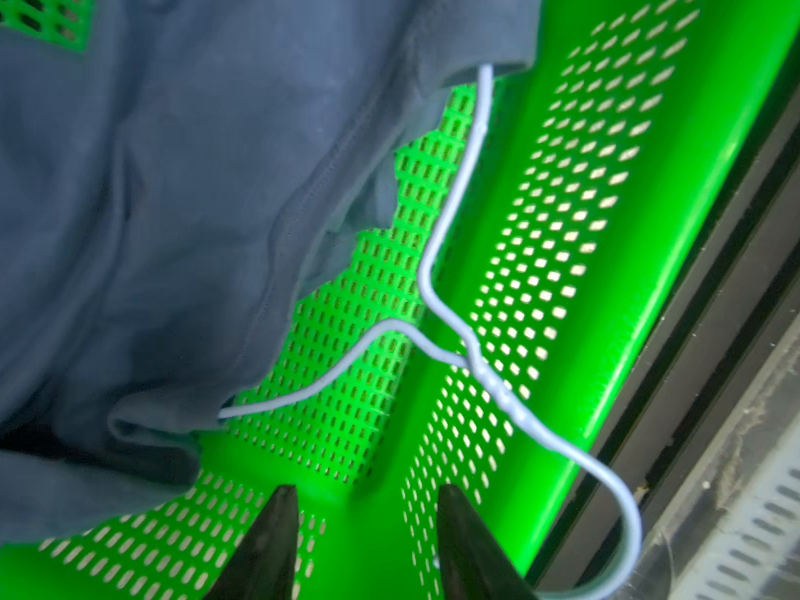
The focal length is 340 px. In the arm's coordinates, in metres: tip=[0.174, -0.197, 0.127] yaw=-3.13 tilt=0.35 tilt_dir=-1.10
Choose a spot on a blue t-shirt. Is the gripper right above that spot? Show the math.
Blue t-shirt: pixel (100, 234)
Spot straight below the gripper: (395, 365)
Gap right in the image ≈ -0.114 m
Gap up in the image ≈ 0.071 m
Image right, in the arm's axes = (cos(yaw), sin(yaw)) = (cos(-3.13), sin(-3.13)) = (-1.000, -0.012)
Image up, in the arm's axes = (-sin(yaw), cos(yaw)) = (0.012, -1.000)
Move = gap right × image right + gap up × image up = -0.114 × (-1.000, -0.012) + 0.071 × (0.012, -1.000) = (0.115, -0.070) m
Goal = tip + move = (0.174, -0.197) + (0.115, -0.070) = (0.289, -0.267) m
Distance to move = √(0.115² + (-0.070)²) = 0.135 m
Lined up (within 0.02 m)? 0.135 ≥ 0.02, so no
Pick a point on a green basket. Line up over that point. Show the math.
Green basket: pixel (541, 260)
Spot straight below the gripper: (395, 365)
Gap right in the image ≈ 0.060 m
Gap up in the image ≈ 0.061 m
Image right, in the arm's axes = (cos(yaw), sin(yaw)) = (cos(-3.13), sin(-3.13)) = (-1.000, -0.012)
Image up, in the arm's axes = (-sin(yaw), cos(yaw)) = (0.012, -1.000)
Move = gap right × image right + gap up × image up = 0.060 × (-1.000, -0.012) + 0.061 × (0.012, -1.000) = (-0.059, -0.062) m
Goal = tip + move = (0.174, -0.197) + (-0.059, -0.062) = (0.115, -0.259) m
Distance to move = √((-0.059)² + (-0.062)²) = 0.086 m
Lined up before the move (within 0.02 m)? 0.086 ≥ 0.02, so no
